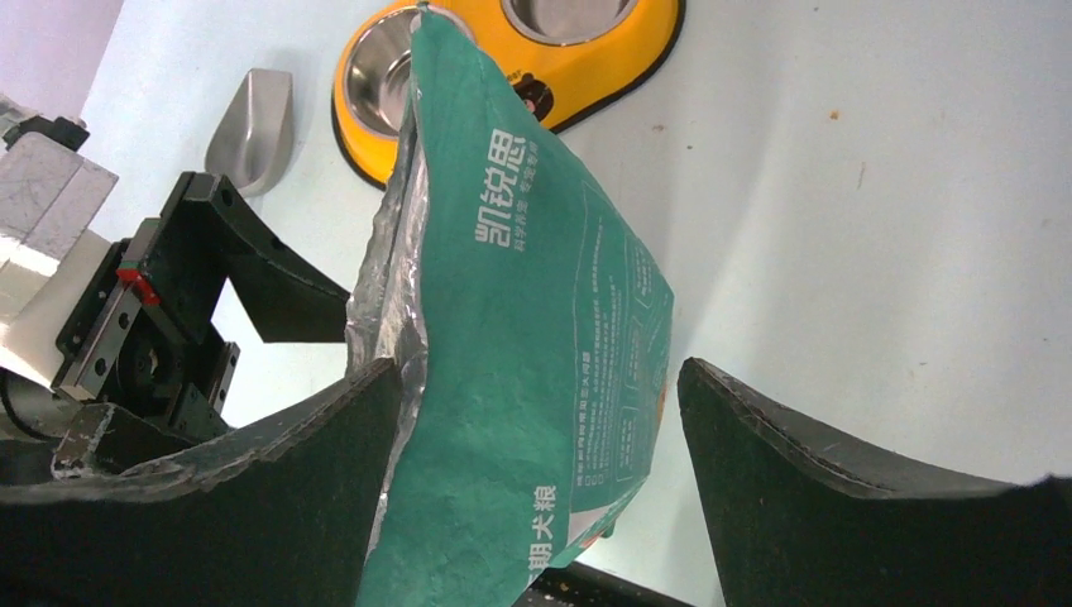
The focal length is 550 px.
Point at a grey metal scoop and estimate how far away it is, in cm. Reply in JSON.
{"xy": [250, 146], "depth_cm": 58.5}
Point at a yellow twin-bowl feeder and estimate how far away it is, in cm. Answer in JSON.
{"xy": [574, 49], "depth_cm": 48.7}
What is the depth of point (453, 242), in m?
0.163
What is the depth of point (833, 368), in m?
0.446
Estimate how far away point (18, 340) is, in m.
0.163
